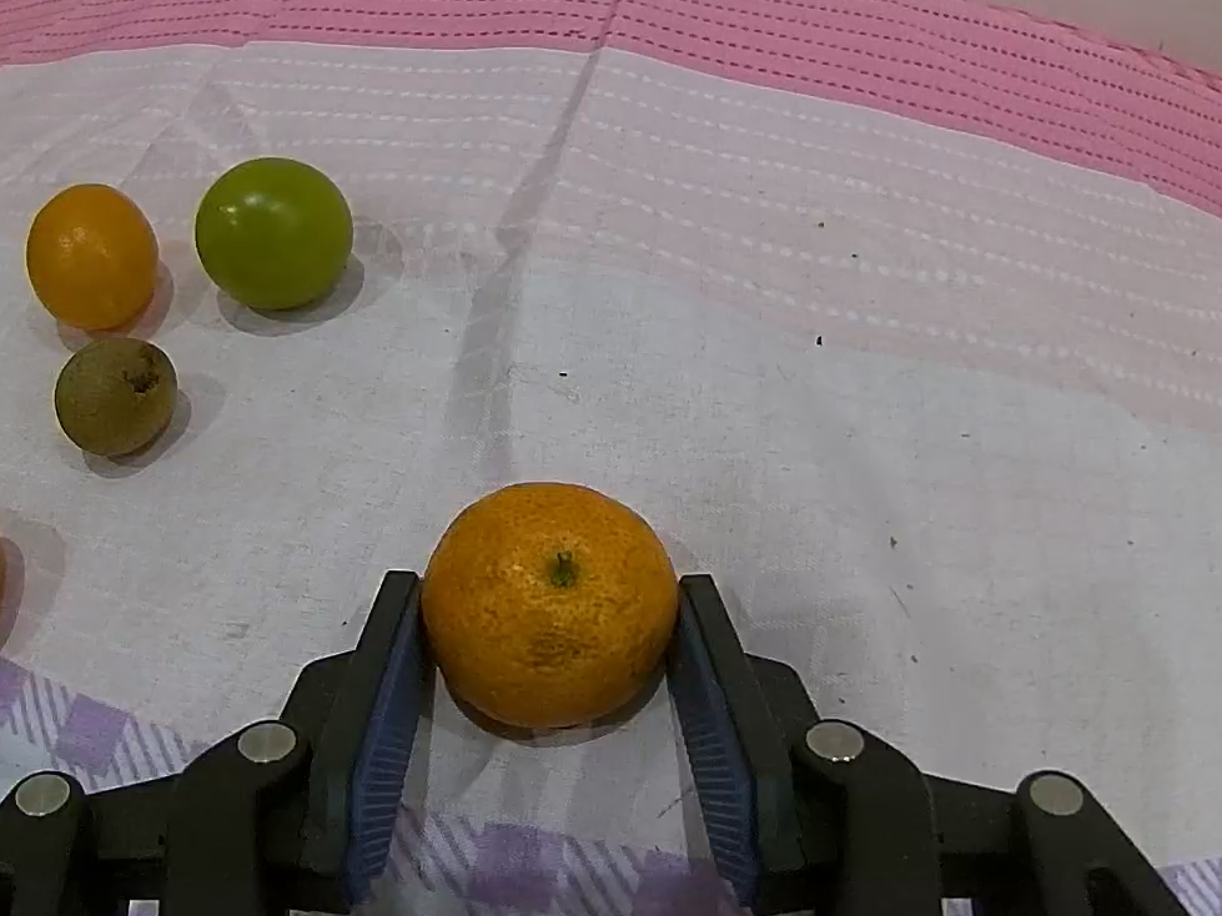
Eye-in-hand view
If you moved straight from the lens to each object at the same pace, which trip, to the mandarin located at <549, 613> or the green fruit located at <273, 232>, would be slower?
the green fruit
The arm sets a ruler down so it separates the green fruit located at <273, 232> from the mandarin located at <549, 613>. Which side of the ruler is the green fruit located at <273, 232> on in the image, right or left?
left
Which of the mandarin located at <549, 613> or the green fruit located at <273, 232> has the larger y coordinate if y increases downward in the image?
the mandarin
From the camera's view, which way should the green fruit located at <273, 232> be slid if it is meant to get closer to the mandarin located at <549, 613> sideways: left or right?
right
